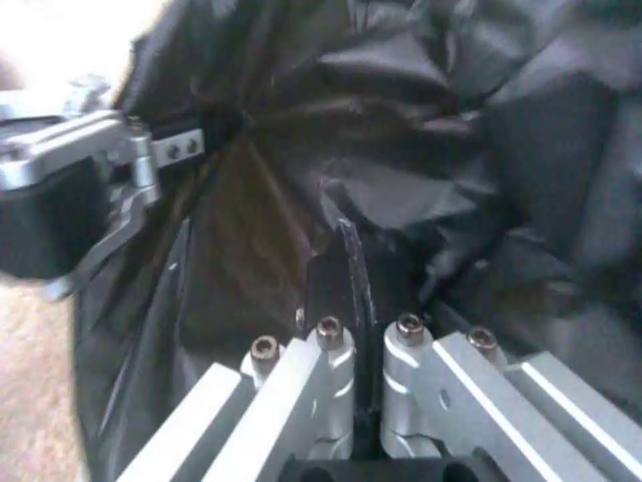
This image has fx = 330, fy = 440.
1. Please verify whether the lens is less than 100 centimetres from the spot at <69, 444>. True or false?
true
